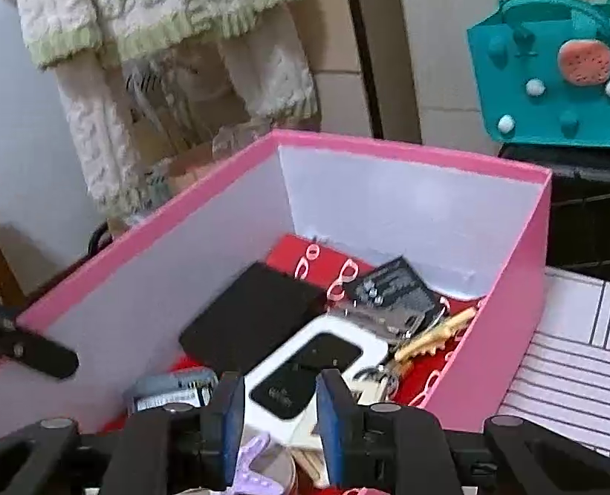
Q: When you look at this photo, can you tell me which of the two, pixel (40, 478) or pixel (102, 86), is positioned farther away from the camera that took it?
A: pixel (102, 86)
Q: Need the farther of pixel (335, 344) and pixel (226, 418) from the camera.
A: pixel (335, 344)
Q: is pixel (333, 148) more distant from the lens than pixel (13, 139)
Reply YES or NO.
A: NO
